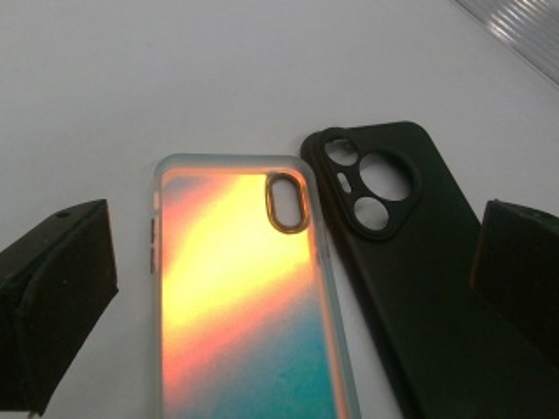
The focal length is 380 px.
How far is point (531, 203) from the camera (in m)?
0.214
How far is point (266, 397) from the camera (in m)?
0.142
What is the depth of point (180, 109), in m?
0.197
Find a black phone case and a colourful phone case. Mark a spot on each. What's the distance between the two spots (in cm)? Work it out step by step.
Black phone case: at (423, 288), depth ≈ 16.4 cm
Colourful phone case: at (241, 297), depth ≈ 15.7 cm
Gap across the image ≈ 7.9 cm
Depth gap = 16.4 - 15.7 = 0.7 cm
Total distance = √(gap across the image² + depth gap²) = √(7.9² + 0.7²) = 7.9 cm
